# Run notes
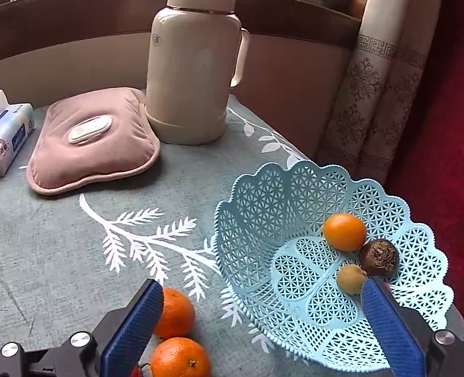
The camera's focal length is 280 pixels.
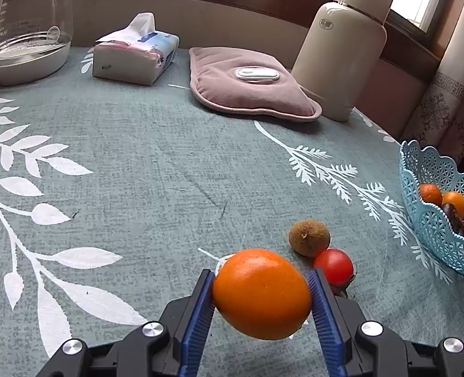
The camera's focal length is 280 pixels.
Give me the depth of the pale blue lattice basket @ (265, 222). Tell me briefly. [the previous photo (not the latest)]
26.7 cm.

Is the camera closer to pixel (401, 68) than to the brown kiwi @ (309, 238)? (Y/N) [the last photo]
N

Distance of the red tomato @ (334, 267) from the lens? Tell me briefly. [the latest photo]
Roughly 15.8 cm from the viewpoint.

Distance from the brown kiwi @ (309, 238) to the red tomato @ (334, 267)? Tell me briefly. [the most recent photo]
Straight line: 2.6 cm.

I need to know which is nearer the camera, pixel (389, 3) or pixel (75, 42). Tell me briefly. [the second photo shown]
Looks like pixel (389, 3).

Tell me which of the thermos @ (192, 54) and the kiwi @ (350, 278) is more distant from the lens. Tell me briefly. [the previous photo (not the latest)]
The thermos is the farther one.

